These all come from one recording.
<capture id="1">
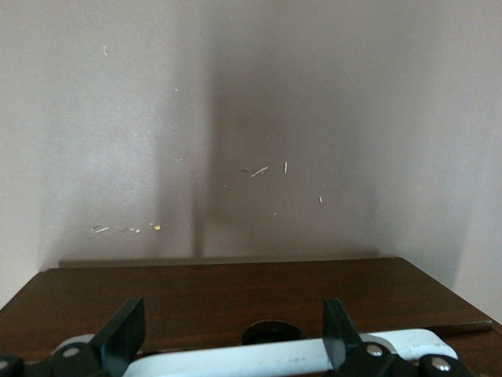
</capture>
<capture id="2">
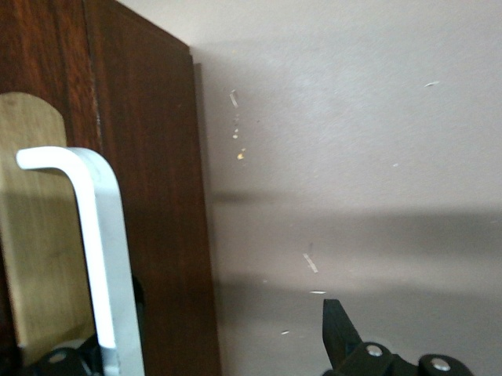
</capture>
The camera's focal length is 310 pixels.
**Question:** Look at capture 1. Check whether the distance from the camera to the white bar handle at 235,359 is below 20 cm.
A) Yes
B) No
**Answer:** A

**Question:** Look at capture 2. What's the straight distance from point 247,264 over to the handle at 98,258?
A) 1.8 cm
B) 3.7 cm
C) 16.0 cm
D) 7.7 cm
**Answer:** C

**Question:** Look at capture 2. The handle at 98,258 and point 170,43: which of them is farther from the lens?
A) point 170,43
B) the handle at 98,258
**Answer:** A

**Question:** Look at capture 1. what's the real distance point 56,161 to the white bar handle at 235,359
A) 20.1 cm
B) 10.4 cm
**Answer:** A

